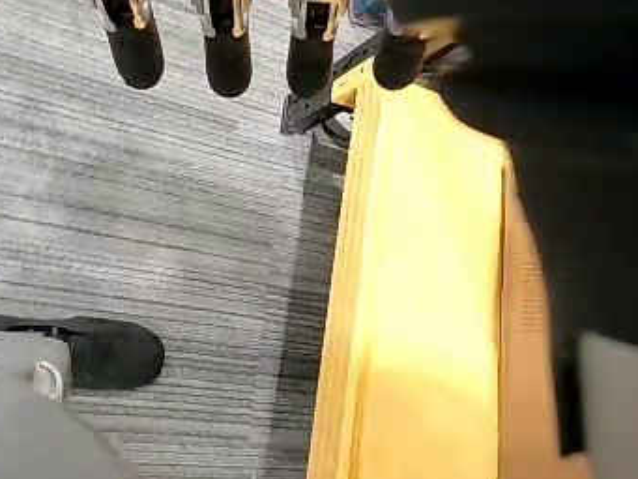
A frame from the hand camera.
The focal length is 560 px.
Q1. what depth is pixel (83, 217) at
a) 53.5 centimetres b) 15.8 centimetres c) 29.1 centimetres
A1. a)

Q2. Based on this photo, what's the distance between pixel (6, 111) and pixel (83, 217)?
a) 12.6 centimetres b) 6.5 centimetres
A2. a)

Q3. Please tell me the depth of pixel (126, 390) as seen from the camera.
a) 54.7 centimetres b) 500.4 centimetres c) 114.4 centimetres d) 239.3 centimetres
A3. a)

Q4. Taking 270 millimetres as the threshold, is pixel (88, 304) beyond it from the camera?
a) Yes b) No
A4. a)

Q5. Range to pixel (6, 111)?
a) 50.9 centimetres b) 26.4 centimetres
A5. a)

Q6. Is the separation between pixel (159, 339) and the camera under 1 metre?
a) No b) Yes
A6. b)

